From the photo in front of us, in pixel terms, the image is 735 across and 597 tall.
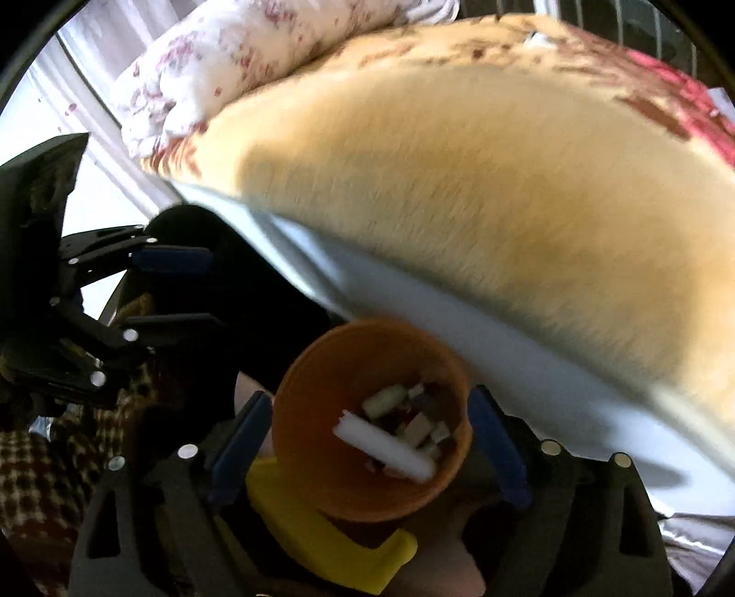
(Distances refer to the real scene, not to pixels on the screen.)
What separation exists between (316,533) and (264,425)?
0.318 meters

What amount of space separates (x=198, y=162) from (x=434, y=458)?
0.556 metres

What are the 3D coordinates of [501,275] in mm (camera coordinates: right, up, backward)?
(51, 17, -101)

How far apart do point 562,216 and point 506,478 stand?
87 mm

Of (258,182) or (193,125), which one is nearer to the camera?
(258,182)

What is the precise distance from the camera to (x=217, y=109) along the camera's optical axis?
253 millimetres

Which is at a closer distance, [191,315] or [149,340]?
[149,340]

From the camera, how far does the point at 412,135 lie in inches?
4.11

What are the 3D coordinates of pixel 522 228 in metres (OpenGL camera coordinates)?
(0.054, 0.032, -0.086)

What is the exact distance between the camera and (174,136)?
29.0 centimetres

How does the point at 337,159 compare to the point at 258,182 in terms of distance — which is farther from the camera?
the point at 258,182

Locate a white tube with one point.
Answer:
[386,448]

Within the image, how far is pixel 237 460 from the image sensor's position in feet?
0.254

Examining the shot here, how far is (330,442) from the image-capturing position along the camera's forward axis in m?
0.437

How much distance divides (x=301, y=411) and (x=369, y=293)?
0.638ft

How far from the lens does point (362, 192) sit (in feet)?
0.418

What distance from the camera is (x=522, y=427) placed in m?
0.080

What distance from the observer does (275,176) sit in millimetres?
162
